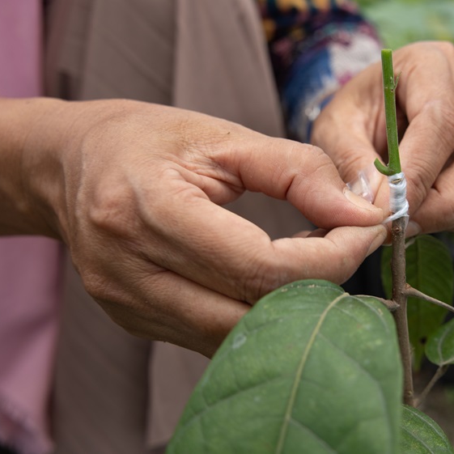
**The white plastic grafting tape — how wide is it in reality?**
6 mm

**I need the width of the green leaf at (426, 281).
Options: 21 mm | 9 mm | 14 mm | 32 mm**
32 mm

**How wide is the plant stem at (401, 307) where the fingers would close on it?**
5 mm

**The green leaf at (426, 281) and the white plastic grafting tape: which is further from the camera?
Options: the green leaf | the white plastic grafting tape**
the green leaf

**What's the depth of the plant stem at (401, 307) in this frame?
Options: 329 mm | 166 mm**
329 mm

